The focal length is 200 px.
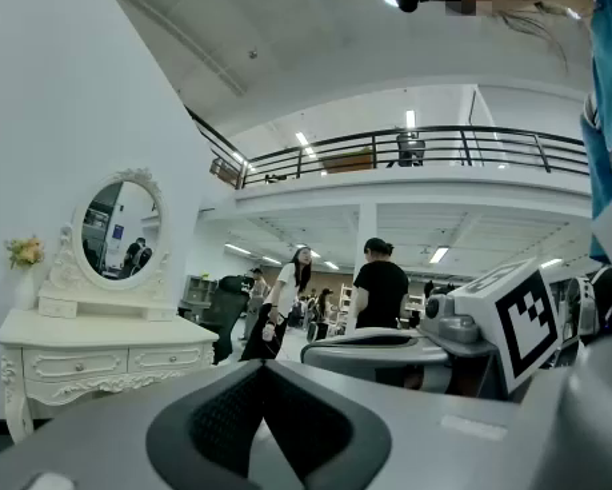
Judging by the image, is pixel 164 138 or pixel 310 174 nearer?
pixel 164 138

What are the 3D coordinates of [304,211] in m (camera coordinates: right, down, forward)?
(-0.015, -0.546, 3.323)

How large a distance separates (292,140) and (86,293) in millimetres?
5610

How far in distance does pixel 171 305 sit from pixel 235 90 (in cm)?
491.1

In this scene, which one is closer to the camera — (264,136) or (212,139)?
(212,139)

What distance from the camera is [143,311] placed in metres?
0.828

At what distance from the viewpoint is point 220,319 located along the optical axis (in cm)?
164.0

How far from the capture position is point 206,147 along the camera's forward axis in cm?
132.9

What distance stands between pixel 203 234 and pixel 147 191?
339.3 cm

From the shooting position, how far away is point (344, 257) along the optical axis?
5.790m

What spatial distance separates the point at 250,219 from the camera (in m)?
4.202

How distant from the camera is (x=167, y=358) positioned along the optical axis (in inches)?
26.13

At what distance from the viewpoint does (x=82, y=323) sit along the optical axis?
46.3 centimetres

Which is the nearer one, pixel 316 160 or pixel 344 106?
pixel 316 160

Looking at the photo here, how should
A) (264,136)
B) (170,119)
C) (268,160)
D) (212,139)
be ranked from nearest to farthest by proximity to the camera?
(170,119), (212,139), (268,160), (264,136)

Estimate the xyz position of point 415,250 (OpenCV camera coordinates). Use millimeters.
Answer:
(2369, 80, 4284)

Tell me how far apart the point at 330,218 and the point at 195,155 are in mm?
2641

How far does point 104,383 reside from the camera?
0.401m

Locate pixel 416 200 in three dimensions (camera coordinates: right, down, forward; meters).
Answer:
(1.365, -0.549, 2.429)

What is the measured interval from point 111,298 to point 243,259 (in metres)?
4.234

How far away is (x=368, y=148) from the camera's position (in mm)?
3121

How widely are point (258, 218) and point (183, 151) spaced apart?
313.6 centimetres

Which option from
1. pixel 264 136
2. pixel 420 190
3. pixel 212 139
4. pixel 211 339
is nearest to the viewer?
pixel 211 339
